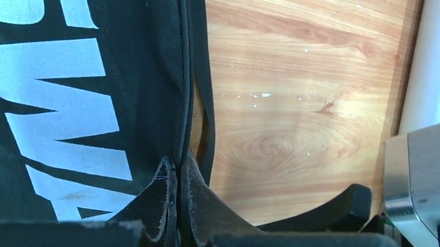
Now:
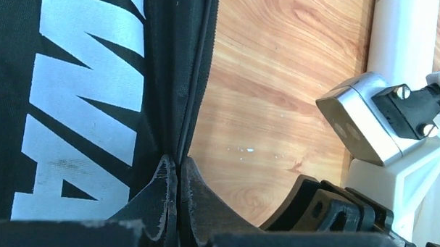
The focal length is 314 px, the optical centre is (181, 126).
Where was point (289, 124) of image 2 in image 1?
[316, 59]
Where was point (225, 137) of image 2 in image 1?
[233, 84]
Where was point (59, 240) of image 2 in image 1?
on the gripper
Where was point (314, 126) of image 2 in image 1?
[351, 57]
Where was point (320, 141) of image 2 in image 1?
[358, 75]
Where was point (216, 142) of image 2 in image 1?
[222, 91]
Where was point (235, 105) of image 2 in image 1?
[244, 45]
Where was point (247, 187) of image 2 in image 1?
[264, 136]
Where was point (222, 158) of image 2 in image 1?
[231, 108]
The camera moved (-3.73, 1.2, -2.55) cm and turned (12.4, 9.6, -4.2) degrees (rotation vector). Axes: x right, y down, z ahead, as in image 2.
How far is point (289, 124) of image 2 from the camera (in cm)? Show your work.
Match in image 1: (316, 59)
Lens distortion: small
Without the rotation = (316, 59) rotated by (-12.4, -9.6, 4.2) degrees = (257, 137)
Disparity in x = 257 - 289 = -32 px
Pixels from centre = 257 - 181 = 76 px
Depth = (focal length * move right - pixels from centre * move ahead) / disparity = (314 * (-3.73) - 76 * (-2.55)) / (-32) = (-1171.22 - (-193.8)) / (-32) = -977.42 / (-32) = 30.5 cm
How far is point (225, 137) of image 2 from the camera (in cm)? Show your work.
Match in image 1: (233, 84)
Lens distortion: small
Without the rotation = (233, 84) rotated by (-12.4, -9.6, 4.2) degrees = (180, 154)
Disparity in x = 180 - 225 = -45 px
Pixels from centre = 180 - 181 = -1 px
Depth = (focal length * move right - pixels from centre * move ahead) / disparity = (314 * (-3.73) - (-1) * (-2.55)) / (-45) = (-1171.22 - 2.55) / (-45) = -1173.77 / (-45) = 26.1 cm
